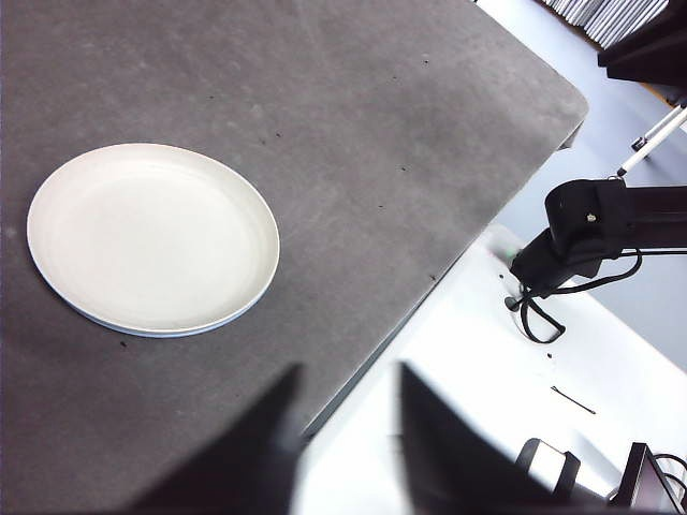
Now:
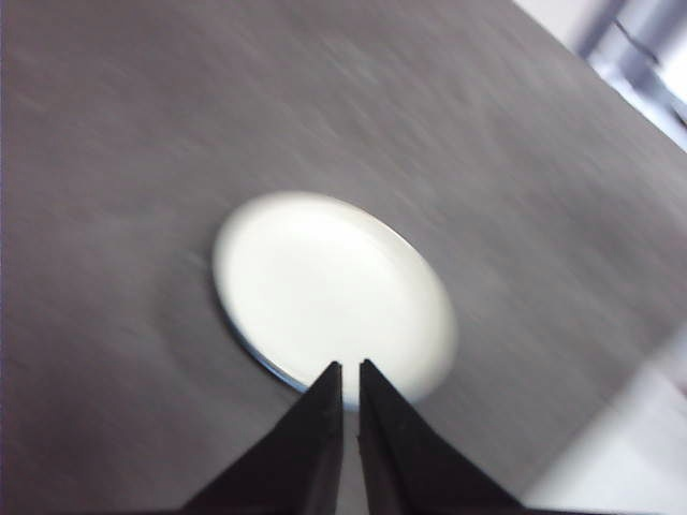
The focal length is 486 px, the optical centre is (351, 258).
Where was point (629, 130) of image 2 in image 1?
[462, 21]
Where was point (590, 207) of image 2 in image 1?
[423, 106]
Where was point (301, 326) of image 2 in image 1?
[134, 271]
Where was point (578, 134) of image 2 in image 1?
[411, 33]
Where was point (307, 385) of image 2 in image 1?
[146, 324]
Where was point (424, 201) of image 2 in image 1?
[255, 125]
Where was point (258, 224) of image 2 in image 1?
[72, 177]
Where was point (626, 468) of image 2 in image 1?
[451, 332]
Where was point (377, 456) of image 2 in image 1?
on the gripper
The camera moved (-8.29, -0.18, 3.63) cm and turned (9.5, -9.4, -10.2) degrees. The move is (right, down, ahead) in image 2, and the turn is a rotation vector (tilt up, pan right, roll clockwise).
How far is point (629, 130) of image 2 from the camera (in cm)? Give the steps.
Same point in image 1: (462, 21)
Lens distortion: small
With the camera's turn undone = (462, 21) rotated by (-9.5, 9.4, 10.2) degrees = (574, 133)
Parallax in x = 574 - 629 = -55 px
Pixels from centre = 574 - 351 = 223 px
Depth = (focal length * move right - pixels from centre * move ahead) / parallax = (486 * (-8.29) - 223 * 3.63) / (-55) = (-4028.94 - 809.49) / (-55) = -4838.43 / (-55) = 88.0 cm
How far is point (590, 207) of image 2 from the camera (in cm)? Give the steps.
Same point in image 1: (423, 106)
Lens distortion: small
With the camera's turn undone = (423, 106) rotated by (-9.5, 9.4, 10.2) degrees = (522, 208)
Parallax in x = 522 - 590 = -68 px
Pixels from centre = 522 - 351 = 171 px
Depth = (focal length * move right - pixels from centre * move ahead) / parallax = (486 * (-8.29) - 171 * 3.63) / (-68) = (-4028.94 - 620.73) / (-68) = -4649.67 / (-68) = 68.4 cm
